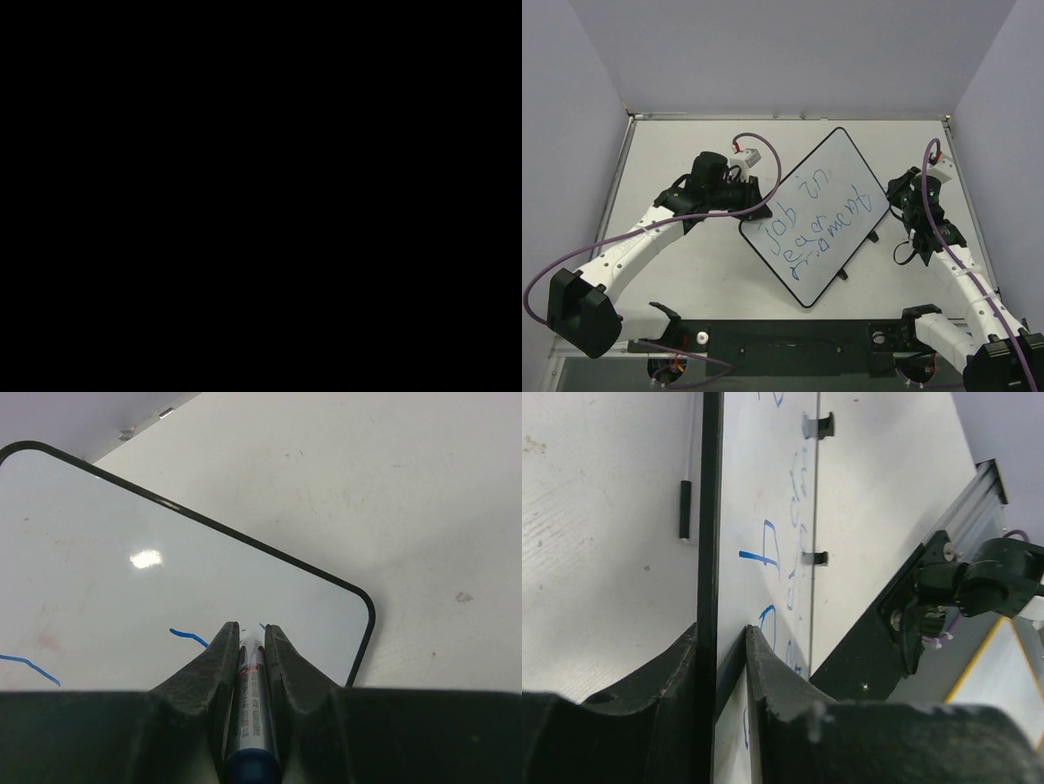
Prompt: How far does the black arm mount at (980, 580) sit to either side of the jaws?
Response: 29.3 centimetres to the right or so.

Prompt: The black arm mount at (980, 580): still ahead of the fingertips after they advance 10 centimetres in the direction they face? Reply YES or NO.
Response: YES

